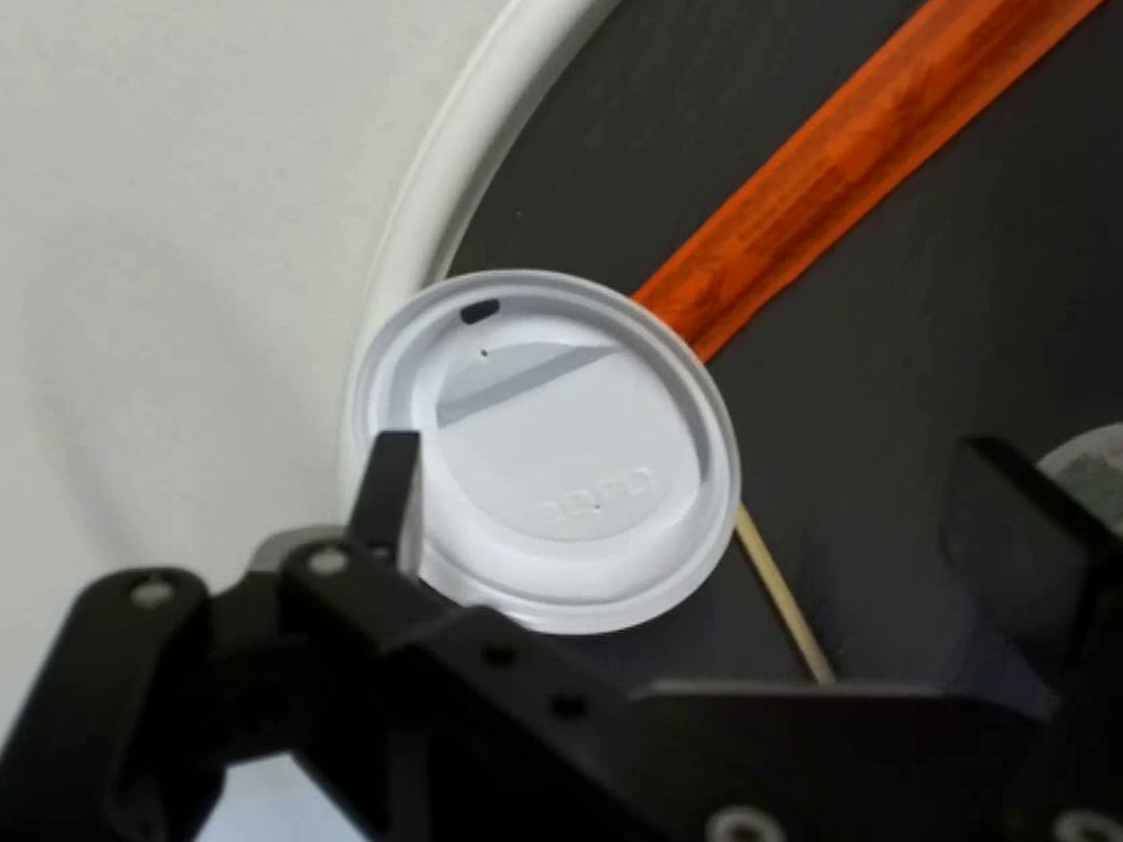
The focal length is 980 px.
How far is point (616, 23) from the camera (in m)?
0.21
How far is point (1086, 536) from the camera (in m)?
0.13
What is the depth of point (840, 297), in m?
0.23
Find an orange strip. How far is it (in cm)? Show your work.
Location: (870, 129)
Opposite edges: (887, 39), (966, 125)
Apparent size = √((966 - 887)² + (125 - 39)²) = 117 px
True size ≈ 2.6 cm
Depth = focal length · true size / apparent size = 980 · 2.6 / 117 = 21.8 cm
